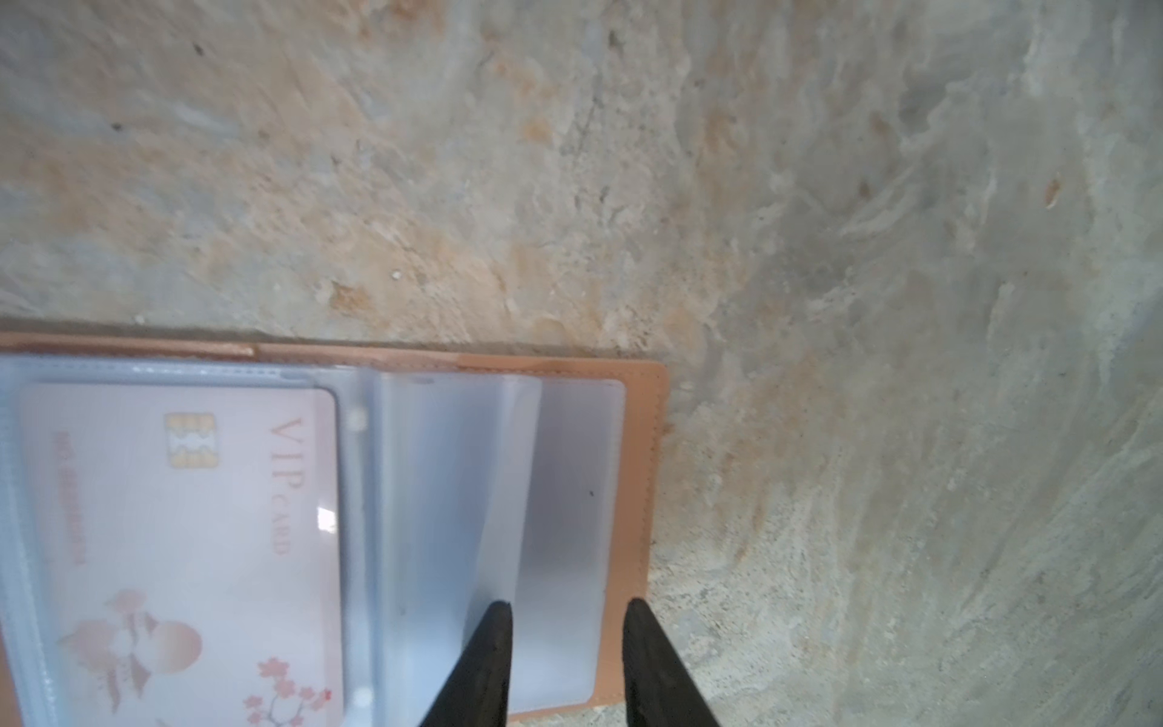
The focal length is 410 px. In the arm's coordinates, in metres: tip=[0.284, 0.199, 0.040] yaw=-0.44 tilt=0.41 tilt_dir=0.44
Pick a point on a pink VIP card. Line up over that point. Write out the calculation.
Pink VIP card: at (183, 480)
Going straight down, the gripper lands at: (542, 556)
Error right in the image ≈ -0.084 m
Error up in the image ≈ 0.030 m
Image right, in the arm's axes = (cos(yaw), sin(yaw)) = (cos(-0.44), sin(-0.44)) = (0.905, -0.426)
Image up, in the arm's axes = (-sin(yaw), cos(yaw)) = (0.426, 0.905)
Move = error right * image right + error up * image up = -0.084 * (0.905, -0.426) + 0.030 * (0.426, 0.905) = (-0.063, 0.063) m
New position = tip + move = (0.284, 0.199) + (-0.063, 0.063) = (0.221, 0.262) m
Length of the move = sqrt((-0.063)^2 + 0.063^2) = 0.089 m
Lined up to begin with (within 0.02 m)? 0.089 >= 0.02, so no
